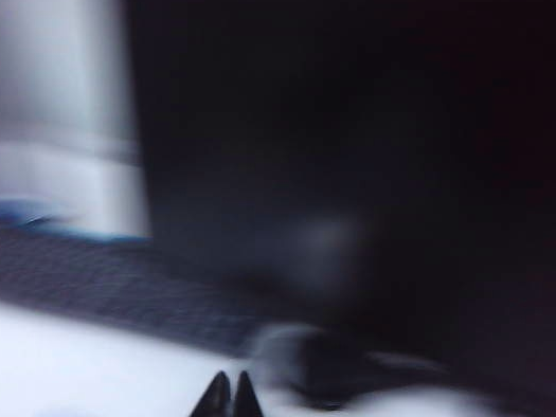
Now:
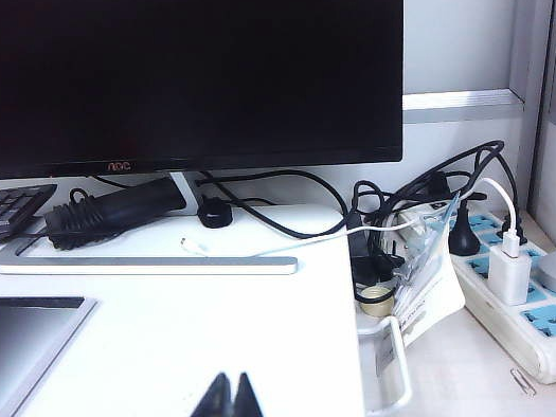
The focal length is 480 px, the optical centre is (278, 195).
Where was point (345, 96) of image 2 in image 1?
out of view
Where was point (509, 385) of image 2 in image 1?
out of view
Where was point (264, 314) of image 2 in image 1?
out of view
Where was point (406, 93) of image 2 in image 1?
out of view
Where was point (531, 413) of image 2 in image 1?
out of view
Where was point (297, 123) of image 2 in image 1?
out of view
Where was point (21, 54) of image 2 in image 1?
[312, 195]
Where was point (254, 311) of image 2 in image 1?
out of view
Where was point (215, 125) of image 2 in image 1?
out of view
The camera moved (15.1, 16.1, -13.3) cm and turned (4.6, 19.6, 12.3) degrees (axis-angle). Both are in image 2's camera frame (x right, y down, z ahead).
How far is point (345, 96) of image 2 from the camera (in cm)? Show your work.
Match in image 1: out of view, so can't triangulate
Depth by eye: about 42.1 cm
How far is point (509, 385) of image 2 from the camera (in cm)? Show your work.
Match in image 1: out of view, so can't triangulate
Depth by eye: about 37.1 cm
